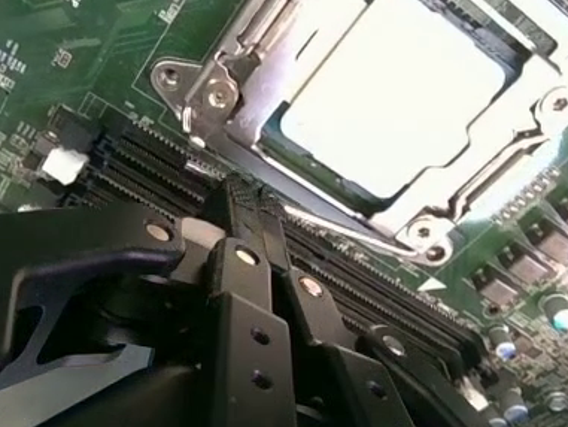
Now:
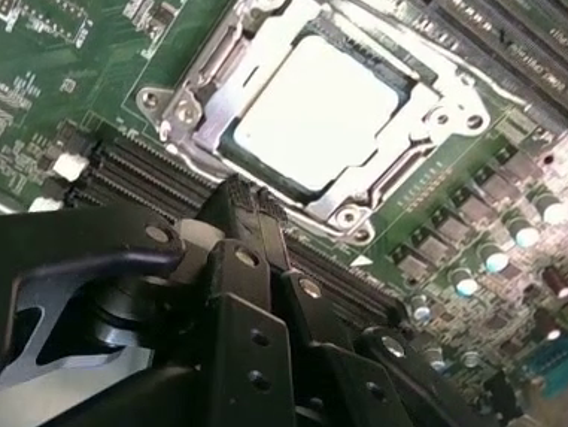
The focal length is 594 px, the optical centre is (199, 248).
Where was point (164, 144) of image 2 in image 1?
[188, 136]
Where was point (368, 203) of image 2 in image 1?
[450, 214]
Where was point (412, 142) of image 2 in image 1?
[515, 135]
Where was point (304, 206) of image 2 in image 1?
[368, 218]
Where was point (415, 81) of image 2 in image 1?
[529, 52]
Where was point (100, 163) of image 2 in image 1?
[104, 161]
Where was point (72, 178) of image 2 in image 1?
[67, 180]
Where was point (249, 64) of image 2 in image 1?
[305, 29]
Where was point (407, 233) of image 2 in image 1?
[493, 251]
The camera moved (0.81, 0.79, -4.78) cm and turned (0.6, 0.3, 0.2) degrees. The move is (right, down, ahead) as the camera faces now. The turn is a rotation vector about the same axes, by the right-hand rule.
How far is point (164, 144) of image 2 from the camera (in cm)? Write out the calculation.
In image 1: (188, 136)
Lens distortion: small
Without the rotation = (188, 136) rotated by (-0.6, -0.3, -0.2) degrees = (185, 142)
Disparity in x = 185 − 164 = 21 px
Pixels from centre = 185 − 199 = -14 px
Depth = (focal length × move right − pixels from centre × move ahead) ÷ disparity = (594 × 0.81 − (-14) × (-4.78)) ÷ 21 = (481.14 − 66.92) ÷ 21 = 414.22 ÷ 21 = 19.7 cm
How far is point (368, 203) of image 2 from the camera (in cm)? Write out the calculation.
In image 1: (450, 214)
Lens distortion: small
Without the rotation = (450, 214) rotated by (-0.6, -0.3, -0.2) degrees = (446, 219)
Disparity in x = 446 − 368 = 78 px
Pixels from centre = 446 − 199 = 247 px
Depth = (focal length × move right − pixels from centre × move ahead) ÷ disparity = (594 × 0.81 − 247 × (-4.78)) ÷ 78 = (481.14 − (-1180.66)) ÷ 78 = 1661.8 ÷ 78 = 21.3 cm
